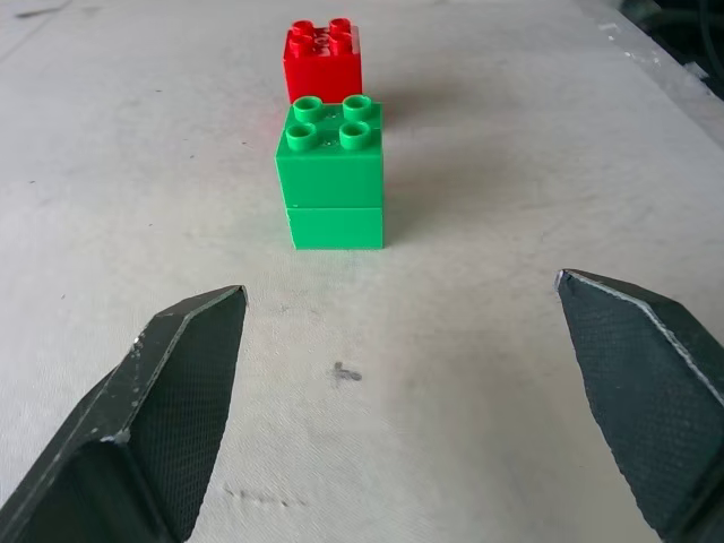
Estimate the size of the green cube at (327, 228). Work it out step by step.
Physical size ≈ 3.0 cm
Endpoints: (291, 228), (382, 228)
Apparent size = 382 − 291 = 91 px
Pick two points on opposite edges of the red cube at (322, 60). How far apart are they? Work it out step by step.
Physical size ≈ 3.0 cm
Endpoints: (283, 63), (360, 59)
Apparent size = √((360 − 283)² + (63 − 59)²) = 77 px
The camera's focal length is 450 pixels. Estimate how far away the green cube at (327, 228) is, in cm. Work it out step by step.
Distance = focal length × physical size / apparent size = 450 × 3.0 / 91 = 14.8 cm
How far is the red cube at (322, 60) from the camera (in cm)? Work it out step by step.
Distance = focal length × physical size / apparent size = 450 × 3.0 / 77 = 17.5 cm
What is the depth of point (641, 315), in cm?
7.3
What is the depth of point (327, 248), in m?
0.156
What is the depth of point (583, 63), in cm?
23.5
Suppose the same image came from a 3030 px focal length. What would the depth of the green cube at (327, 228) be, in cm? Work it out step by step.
Distance = focal length × physical size / apparent size = 3030 × 3.0 / 91 = 99.9 cm
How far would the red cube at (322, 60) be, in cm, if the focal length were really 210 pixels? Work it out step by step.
Distance = focal length × physical size / apparent size = 210 × 3.0 / 77 = 8.2 cm
